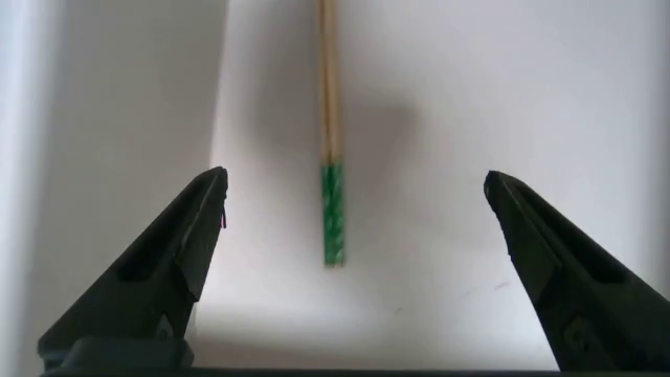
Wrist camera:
1. How far does the camera sit from the chopsticks near (331, 157)?
A. 406mm B. 692mm C. 238mm
C.
2. I need the actual distance from the chopsticks near (331, 157) to the point at (334, 275), not the on-screen one.
A. 83mm B. 162mm C. 42mm D. 22mm
A.
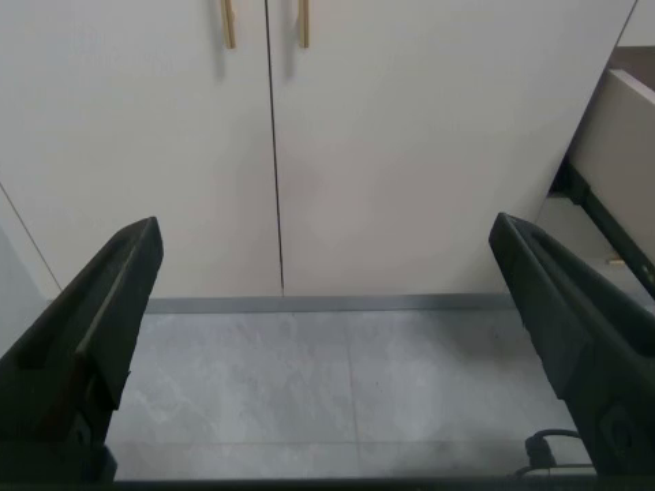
3. How far does the camera sit from the grey floor tiles near (311, 382)?
A. 364mm B. 788mm
B.
4. I need the actual distance from the white cabinet doors near (265, 137) to the point at (568, 138), not the on-screen one.
A. 405mm B. 260mm C. 167mm D. 632mm
A.
